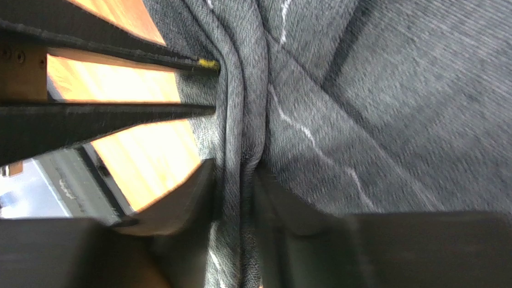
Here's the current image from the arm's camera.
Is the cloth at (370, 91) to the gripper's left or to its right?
Confirmed: right.

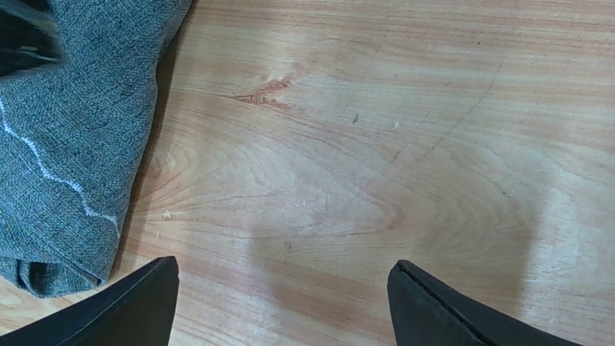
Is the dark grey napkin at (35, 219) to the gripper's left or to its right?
Confirmed: left.

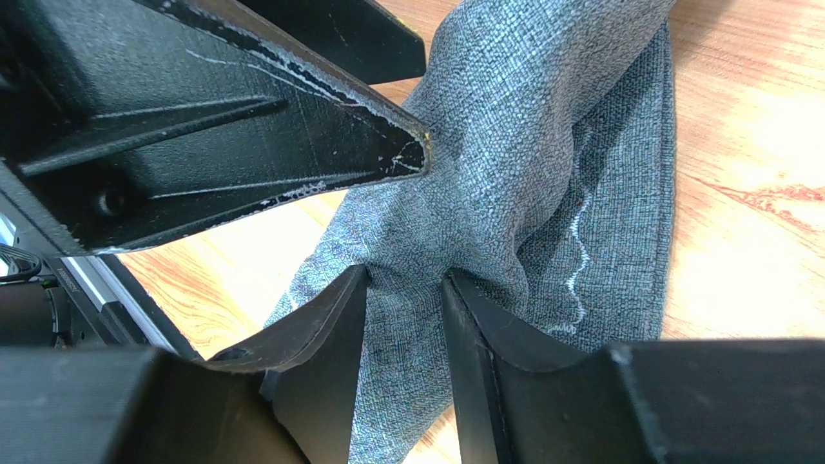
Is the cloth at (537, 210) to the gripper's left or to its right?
Confirmed: right.

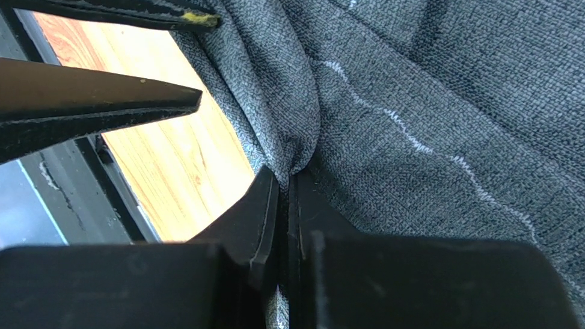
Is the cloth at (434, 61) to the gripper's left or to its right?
Confirmed: right.

